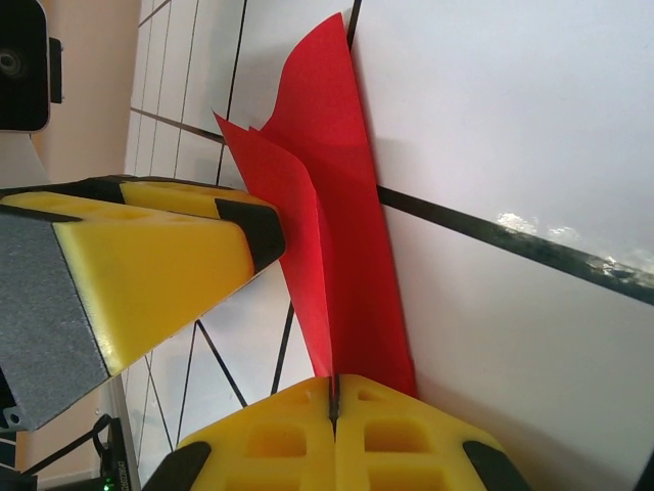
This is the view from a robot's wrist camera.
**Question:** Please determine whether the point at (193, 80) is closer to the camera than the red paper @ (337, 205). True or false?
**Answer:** false

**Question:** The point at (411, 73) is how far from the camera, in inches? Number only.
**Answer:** 4

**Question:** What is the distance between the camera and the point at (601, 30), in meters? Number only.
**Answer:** 0.06

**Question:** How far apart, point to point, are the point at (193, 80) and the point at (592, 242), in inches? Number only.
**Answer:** 10

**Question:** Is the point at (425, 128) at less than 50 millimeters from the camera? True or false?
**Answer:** false

